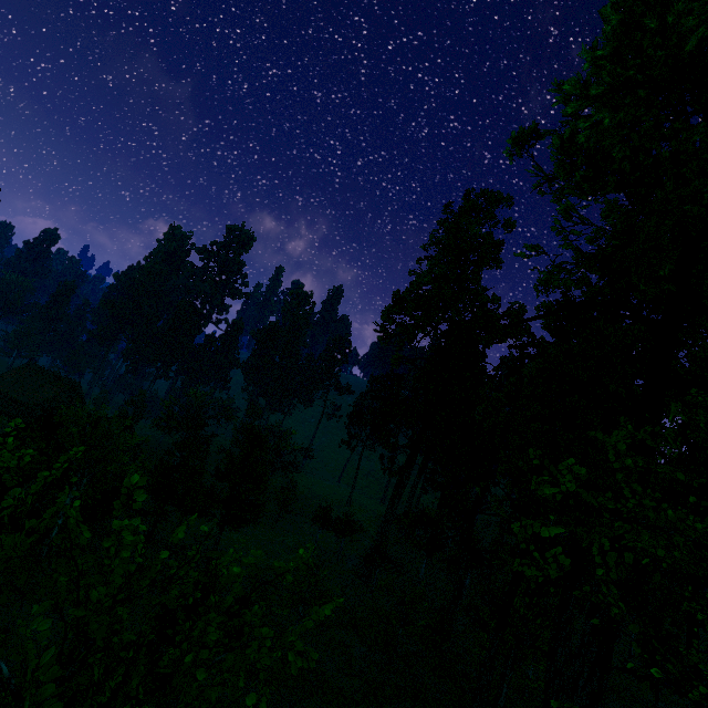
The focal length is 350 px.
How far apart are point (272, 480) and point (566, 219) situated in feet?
201

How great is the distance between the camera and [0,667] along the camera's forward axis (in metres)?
2.44

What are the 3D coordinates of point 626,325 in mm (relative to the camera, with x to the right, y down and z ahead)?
(14660, -1517, 19031)

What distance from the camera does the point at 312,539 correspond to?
44469 mm

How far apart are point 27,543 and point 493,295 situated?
45.3 m

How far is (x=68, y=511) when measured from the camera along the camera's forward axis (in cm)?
373

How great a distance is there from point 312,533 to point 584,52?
5177cm

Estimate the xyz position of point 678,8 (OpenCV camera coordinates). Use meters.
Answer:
(5.85, -6.23, 6.38)

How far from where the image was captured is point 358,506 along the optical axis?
60.8 meters

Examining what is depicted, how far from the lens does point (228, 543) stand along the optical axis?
1409 inches

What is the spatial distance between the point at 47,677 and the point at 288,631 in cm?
328

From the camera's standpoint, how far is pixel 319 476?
73.1 meters

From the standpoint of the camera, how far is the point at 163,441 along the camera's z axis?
69.7 meters

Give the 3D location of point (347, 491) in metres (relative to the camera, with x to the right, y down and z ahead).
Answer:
(-1.19, 27.02, 69.44)

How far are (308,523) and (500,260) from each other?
4908 cm

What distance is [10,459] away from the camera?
14.8 feet

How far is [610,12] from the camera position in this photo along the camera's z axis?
23.0 feet
